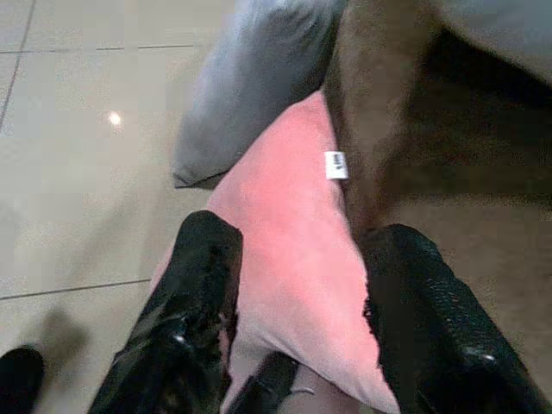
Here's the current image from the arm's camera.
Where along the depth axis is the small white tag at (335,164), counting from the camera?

It's 29.8cm away.

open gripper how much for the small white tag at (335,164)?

The small white tag at (335,164): about 1.8cm.

